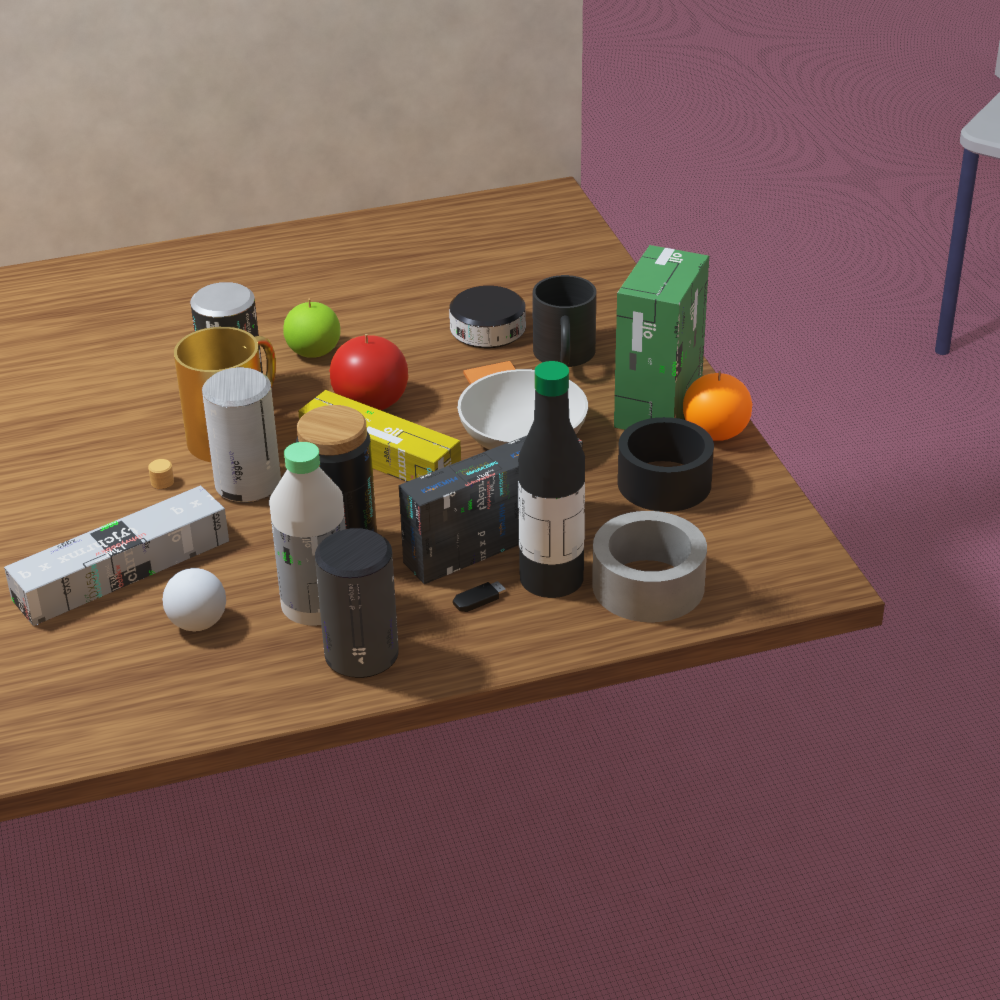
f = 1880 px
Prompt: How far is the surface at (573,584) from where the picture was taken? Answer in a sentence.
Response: The surface at (573,584) lies at roughly 1.74 m from the camera.

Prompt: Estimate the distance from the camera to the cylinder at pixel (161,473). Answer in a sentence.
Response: The range from the camera to the cylinder at pixel (161,473) is 1.87 m.

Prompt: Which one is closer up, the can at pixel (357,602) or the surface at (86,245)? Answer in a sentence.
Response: Of the can at pixel (357,602) and the surface at (86,245), the camera is closer to the can at pixel (357,602).

